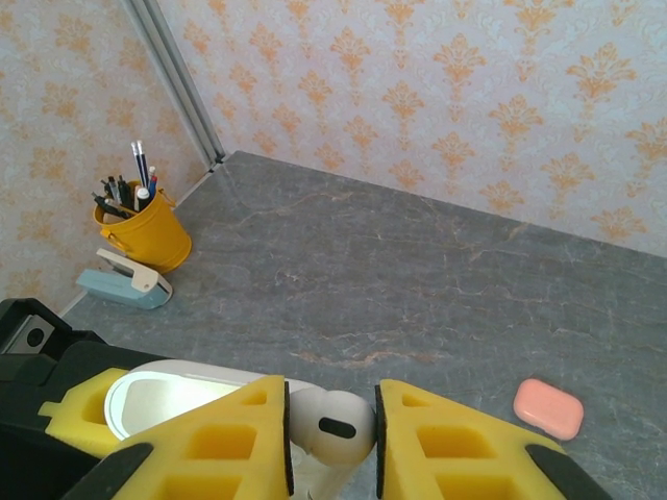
Which of point 386,190 and point 166,159 is at the front, depth-wise? Pretty sure it's point 386,190.
Please tell me the depth of point 170,469 as seen from the camera. In m, please. The camera is 0.058 m from point 170,469.
Does point 519,418 sit beyond the 0.2 m mark from the camera? yes
closer one? point 178,411 / point 584,251 Point 178,411 is in front.
Find the depth of point 49,232. In m, please. About 0.631 m.
Calculate the distance from point 49,232 to point 584,251. In m, please. I'd say 0.778 m.
Can you estimate how far point 519,418 is from point 386,190 in m? ~0.385 m
